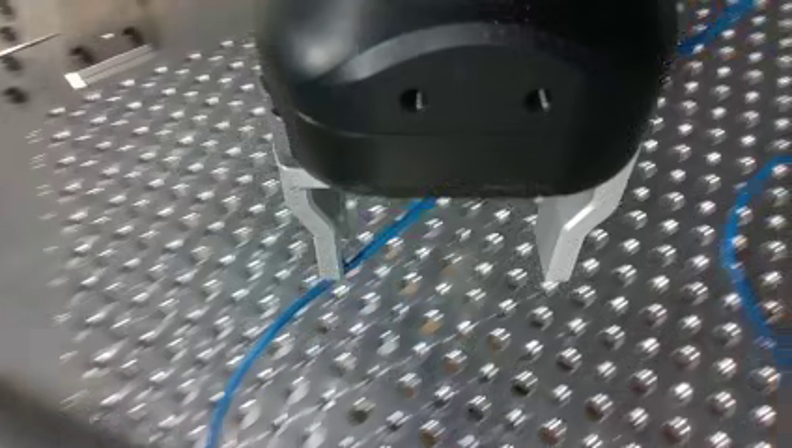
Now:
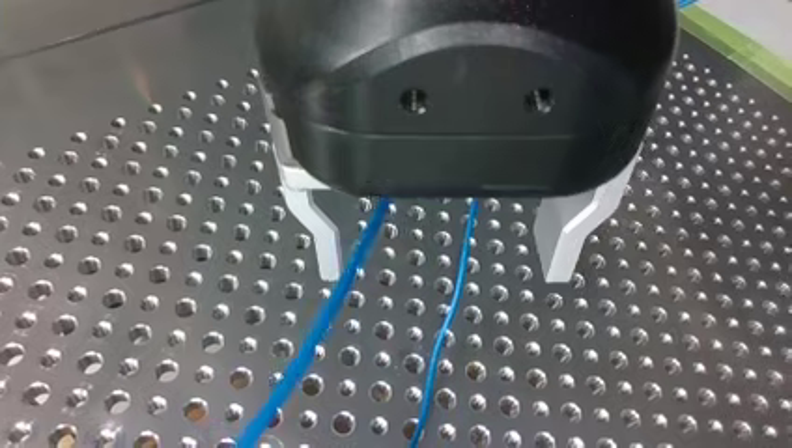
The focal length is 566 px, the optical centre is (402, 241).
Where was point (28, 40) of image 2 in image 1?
out of view
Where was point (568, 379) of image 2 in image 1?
out of view
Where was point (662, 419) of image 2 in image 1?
out of view
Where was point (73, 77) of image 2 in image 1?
out of view
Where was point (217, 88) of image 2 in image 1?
out of view
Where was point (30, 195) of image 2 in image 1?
out of view
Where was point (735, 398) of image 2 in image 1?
out of view
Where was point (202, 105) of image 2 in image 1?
out of view
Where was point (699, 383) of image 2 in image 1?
out of view
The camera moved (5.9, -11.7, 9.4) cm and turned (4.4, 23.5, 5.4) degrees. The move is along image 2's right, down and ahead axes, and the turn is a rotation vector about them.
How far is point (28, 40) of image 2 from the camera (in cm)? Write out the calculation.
In image 1: out of view, so can't triangulate
Depth ≈ 30.8 cm
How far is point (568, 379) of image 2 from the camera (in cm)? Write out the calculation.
In image 1: out of view, so can't triangulate
Depth ≈ 26.2 cm
